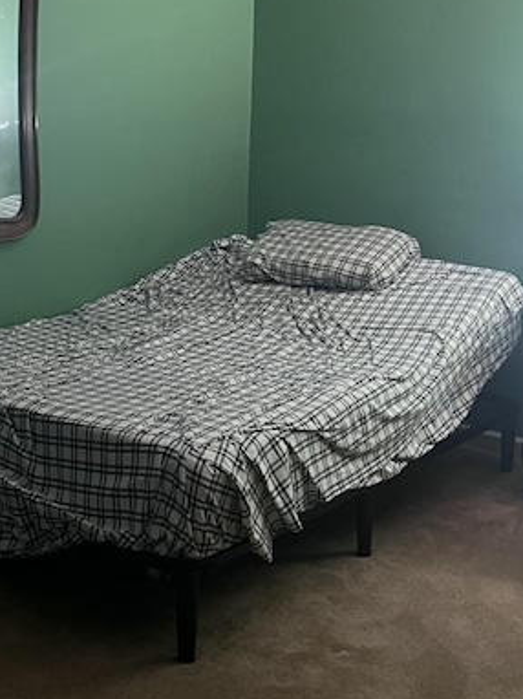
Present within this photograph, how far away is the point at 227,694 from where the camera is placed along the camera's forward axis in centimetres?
266

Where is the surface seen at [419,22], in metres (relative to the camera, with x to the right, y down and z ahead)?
(0.60, -1.24, 4.39)

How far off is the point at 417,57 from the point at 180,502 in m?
2.36

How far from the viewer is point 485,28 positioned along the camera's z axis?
424 cm

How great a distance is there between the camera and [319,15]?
15.2ft

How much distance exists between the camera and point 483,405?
409 centimetres

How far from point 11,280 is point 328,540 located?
1.40 metres

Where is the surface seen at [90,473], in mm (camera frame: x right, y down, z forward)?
(-409, 291, 2871)

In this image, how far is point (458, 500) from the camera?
12.7 ft

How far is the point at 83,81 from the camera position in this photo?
13.6ft

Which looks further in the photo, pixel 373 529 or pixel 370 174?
pixel 370 174

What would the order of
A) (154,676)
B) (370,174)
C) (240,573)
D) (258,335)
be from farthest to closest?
(370,174) > (258,335) > (240,573) > (154,676)

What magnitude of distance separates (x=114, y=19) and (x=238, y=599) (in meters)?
2.19

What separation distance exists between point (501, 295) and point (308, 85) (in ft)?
4.21

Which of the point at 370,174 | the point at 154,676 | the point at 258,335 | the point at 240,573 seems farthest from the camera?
the point at 370,174

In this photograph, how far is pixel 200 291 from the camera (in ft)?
14.1

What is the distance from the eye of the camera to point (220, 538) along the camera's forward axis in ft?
9.12

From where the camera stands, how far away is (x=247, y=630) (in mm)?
2946

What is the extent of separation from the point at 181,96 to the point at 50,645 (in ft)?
7.87

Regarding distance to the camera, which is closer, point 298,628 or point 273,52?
point 298,628

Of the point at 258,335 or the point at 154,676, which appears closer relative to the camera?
the point at 154,676

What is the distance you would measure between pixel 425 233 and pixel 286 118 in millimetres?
786

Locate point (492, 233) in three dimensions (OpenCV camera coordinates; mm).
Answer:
(858, -433, 4380)
